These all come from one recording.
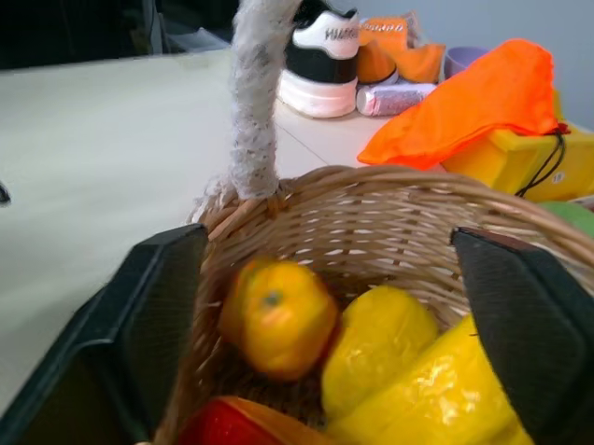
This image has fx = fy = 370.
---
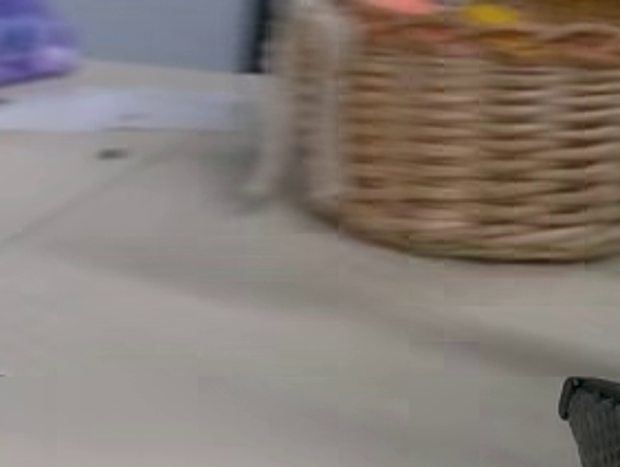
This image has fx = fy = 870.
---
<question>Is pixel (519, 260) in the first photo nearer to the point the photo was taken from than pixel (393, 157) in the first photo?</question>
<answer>yes</answer>
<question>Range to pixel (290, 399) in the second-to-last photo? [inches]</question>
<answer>7.7</answer>
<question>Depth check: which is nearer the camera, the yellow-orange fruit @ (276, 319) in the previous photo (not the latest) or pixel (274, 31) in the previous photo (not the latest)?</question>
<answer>pixel (274, 31) in the previous photo (not the latest)</answer>
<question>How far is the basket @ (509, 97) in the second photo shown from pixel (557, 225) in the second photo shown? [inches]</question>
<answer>2.4</answer>
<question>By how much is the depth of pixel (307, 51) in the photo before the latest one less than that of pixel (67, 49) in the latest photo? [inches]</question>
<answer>13.6</answer>
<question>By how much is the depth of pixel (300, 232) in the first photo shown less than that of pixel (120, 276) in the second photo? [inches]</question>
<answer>7.2</answer>
